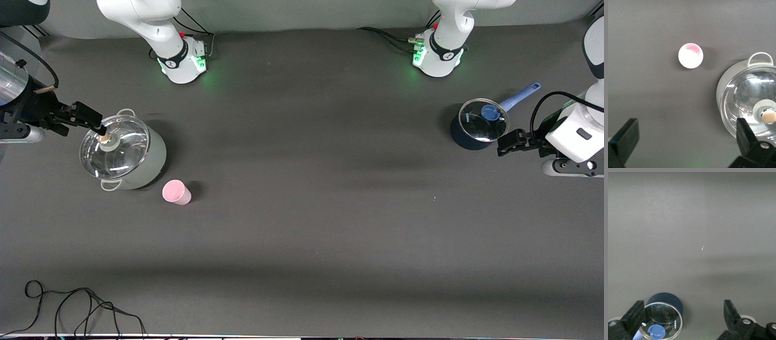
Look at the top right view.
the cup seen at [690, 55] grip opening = 0.082 m
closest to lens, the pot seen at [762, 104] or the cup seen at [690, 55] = The pot
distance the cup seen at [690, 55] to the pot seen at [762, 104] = 0.257 m
